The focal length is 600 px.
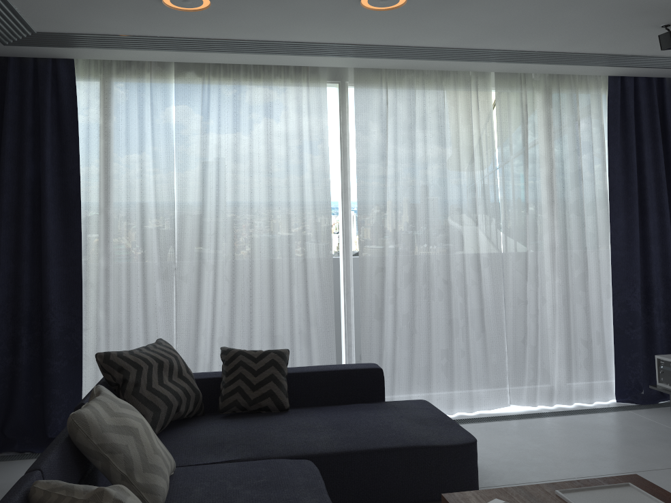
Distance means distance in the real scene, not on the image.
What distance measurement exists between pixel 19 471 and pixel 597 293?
4.13m

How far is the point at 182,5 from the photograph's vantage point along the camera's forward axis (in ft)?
10.1

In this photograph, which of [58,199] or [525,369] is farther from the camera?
[525,369]

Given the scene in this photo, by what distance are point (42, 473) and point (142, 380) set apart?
4.12ft

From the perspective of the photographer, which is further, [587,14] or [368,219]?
[368,219]

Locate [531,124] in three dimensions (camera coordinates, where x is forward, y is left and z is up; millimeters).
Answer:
(4622, -1523, 986)

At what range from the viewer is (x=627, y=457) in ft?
11.7

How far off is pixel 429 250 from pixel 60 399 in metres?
2.70

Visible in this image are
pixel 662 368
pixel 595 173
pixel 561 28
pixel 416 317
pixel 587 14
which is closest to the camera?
pixel 587 14

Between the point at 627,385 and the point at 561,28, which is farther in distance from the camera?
the point at 627,385

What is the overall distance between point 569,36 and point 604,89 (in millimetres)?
1210

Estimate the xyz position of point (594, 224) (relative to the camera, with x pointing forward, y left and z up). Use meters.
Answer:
(4.72, -2.03, 0.22)

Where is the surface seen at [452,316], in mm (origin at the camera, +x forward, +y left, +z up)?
(4479, -860, -476)

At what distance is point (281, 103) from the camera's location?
434cm

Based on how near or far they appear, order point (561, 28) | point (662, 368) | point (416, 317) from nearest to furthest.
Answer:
point (561, 28), point (662, 368), point (416, 317)

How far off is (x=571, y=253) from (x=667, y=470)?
70.3 inches

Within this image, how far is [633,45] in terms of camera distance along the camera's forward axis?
395 cm

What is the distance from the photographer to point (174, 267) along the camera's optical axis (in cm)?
418

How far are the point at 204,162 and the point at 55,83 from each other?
1124 mm

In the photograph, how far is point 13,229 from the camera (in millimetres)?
3939

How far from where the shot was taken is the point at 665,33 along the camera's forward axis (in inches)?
140

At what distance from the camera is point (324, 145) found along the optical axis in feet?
14.3

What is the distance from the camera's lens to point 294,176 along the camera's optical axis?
4.36 m
